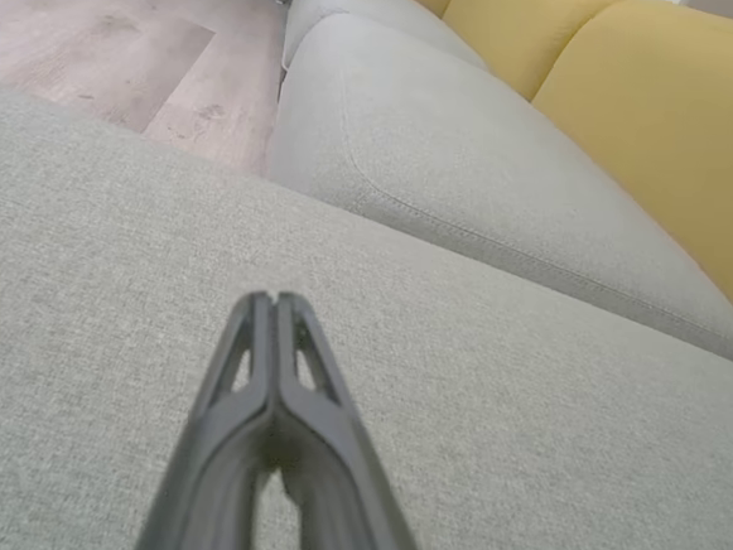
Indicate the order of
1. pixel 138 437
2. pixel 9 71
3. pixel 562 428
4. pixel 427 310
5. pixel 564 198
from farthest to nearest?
pixel 9 71, pixel 564 198, pixel 427 310, pixel 562 428, pixel 138 437

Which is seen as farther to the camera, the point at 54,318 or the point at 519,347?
the point at 519,347

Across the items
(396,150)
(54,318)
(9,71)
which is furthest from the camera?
(9,71)

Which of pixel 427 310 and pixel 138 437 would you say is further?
pixel 427 310

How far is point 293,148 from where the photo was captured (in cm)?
87.8

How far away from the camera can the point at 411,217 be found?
0.626 metres

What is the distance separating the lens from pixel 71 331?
0.681 ft

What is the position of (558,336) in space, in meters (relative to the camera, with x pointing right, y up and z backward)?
(0.115, -0.037, -0.398)

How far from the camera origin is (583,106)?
56.55 inches

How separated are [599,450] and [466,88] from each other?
3.058 feet

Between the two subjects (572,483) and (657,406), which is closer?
(572,483)

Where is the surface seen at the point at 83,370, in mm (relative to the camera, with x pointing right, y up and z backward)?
(-95, -32, -196)

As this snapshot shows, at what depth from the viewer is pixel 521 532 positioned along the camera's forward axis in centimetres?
23.6

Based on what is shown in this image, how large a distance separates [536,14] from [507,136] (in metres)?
1.070

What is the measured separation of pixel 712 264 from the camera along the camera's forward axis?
94.7 centimetres

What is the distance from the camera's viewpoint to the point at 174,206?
316 millimetres

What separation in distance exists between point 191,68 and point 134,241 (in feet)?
5.336

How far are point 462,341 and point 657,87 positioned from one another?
1095 millimetres

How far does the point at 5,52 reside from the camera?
124.8cm

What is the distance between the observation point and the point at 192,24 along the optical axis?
7.065ft

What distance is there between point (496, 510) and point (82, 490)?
0.149 meters

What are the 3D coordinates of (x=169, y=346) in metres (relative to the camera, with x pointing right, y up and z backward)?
(-0.074, -0.027, -0.225)

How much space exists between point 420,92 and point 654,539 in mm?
775
